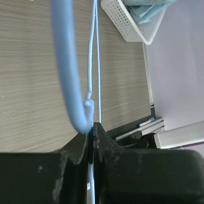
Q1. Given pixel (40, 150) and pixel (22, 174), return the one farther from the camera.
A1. pixel (40, 150)

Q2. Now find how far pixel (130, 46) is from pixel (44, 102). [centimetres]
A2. 46.8 centimetres

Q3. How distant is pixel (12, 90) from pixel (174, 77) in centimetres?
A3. 71.7 centimetres

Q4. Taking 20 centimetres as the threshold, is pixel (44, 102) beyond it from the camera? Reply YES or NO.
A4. YES

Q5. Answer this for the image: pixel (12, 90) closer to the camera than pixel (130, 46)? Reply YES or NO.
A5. YES

